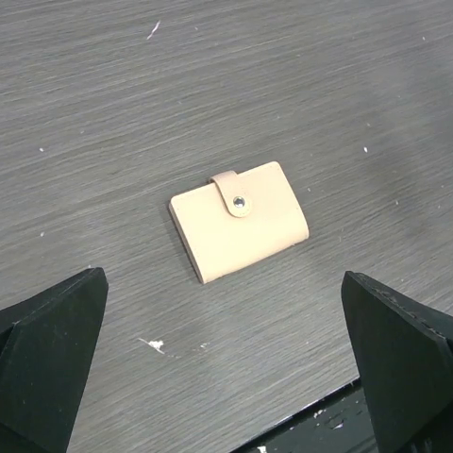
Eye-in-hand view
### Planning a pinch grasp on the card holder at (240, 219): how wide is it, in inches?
4.1

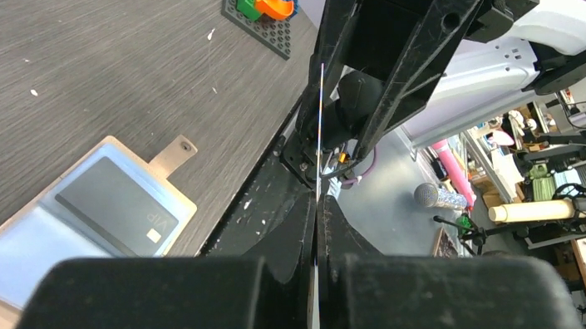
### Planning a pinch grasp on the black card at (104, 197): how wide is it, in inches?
2.0

